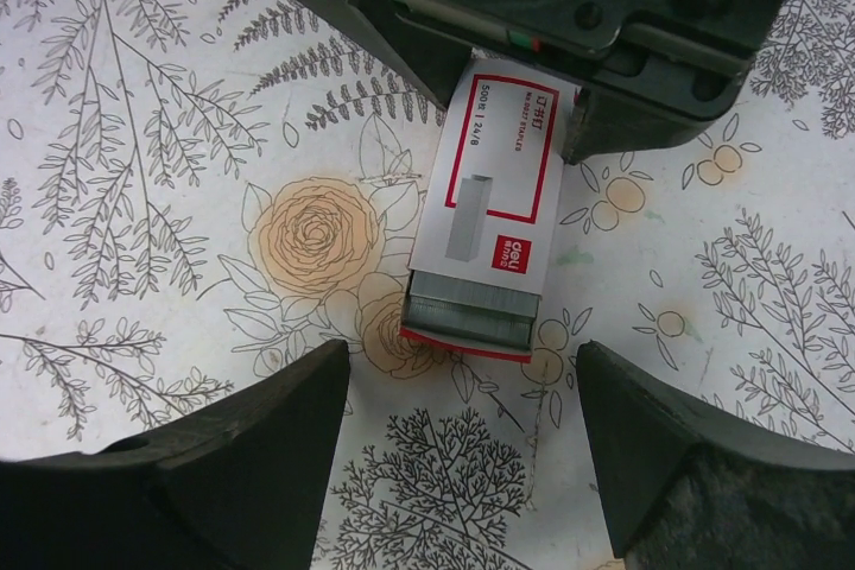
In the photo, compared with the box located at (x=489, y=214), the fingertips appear lower.
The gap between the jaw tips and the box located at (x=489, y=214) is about 4.1 centimeters.
